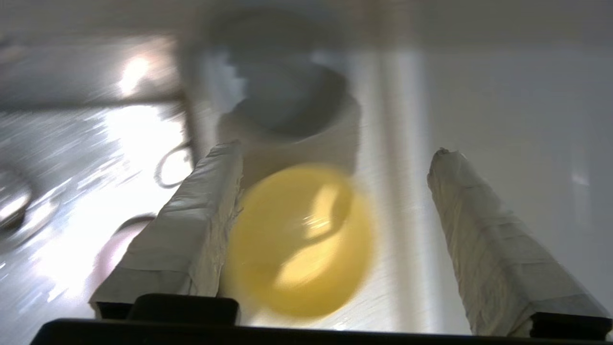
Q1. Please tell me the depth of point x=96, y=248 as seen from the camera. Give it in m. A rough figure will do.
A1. 0.43 metres

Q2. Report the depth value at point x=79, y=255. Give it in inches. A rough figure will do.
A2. 17 inches

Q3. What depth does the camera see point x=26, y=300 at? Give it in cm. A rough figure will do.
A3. 40 centimetres

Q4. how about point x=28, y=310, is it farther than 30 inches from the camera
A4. no

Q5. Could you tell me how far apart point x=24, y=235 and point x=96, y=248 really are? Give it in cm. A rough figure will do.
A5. 8 centimetres

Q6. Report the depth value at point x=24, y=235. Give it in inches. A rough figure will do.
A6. 16 inches

